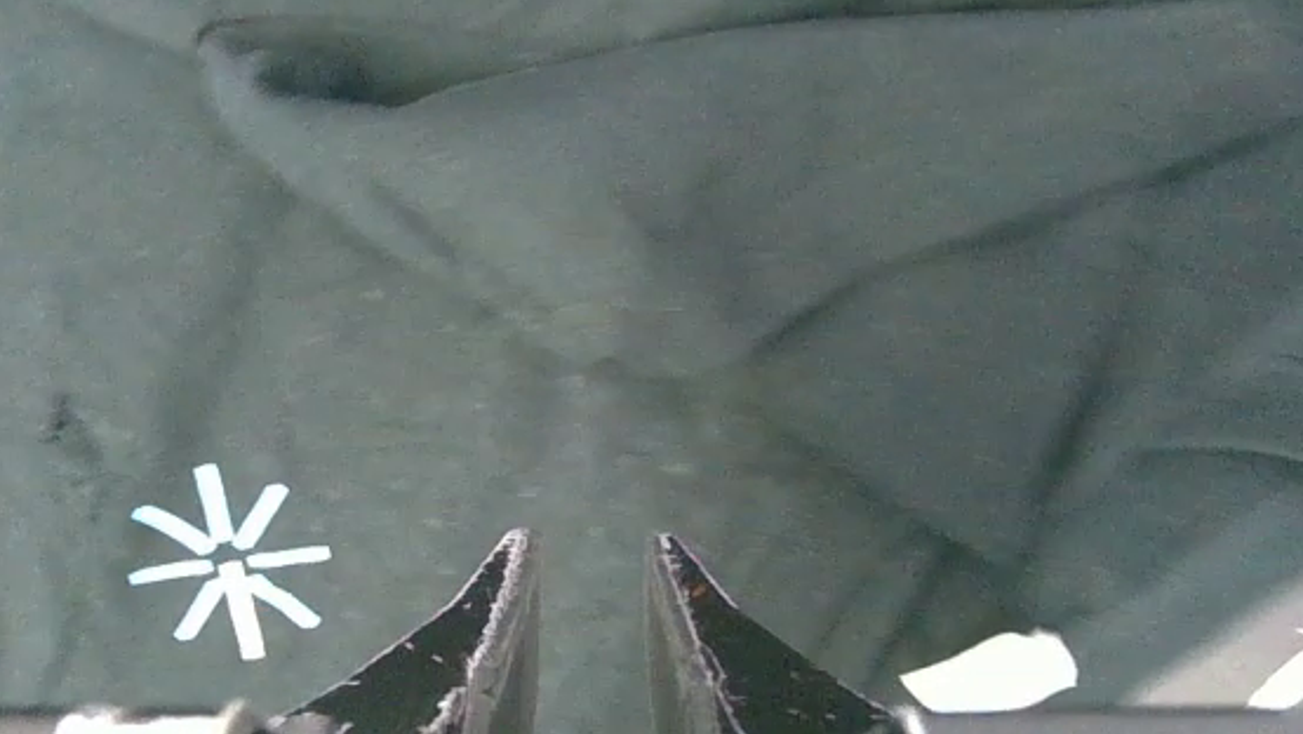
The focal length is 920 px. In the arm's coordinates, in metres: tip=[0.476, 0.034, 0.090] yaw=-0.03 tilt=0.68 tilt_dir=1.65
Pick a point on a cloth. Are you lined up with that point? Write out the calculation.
Cloth: at (852, 222)
Where the gripper would land if lowered vertically: (625, 452)
Gap right in the image ≈ 0.051 m
Gap up in the image ≈ 0.054 m
Image right, in the arm's axes = (cos(yaw), sin(yaw)) = (cos(-0.03), sin(-0.03)) = (1.000, -0.030)
Image up, in the arm's axes = (-sin(yaw), cos(yaw)) = (0.030, 1.000)
Move = gap right × image right + gap up × image up = 0.051 × (1.000, -0.030) + 0.054 × (0.030, 1.000) = (0.053, 0.052) m
New position = tip + move = (0.476, 0.034) + (0.053, 0.052) = (0.529, 0.086) m
Distance to move = √(0.053² + 0.052²) = 0.074 m
Lined up (within 0.02 m)? 0.074 ≥ 0.02, so no
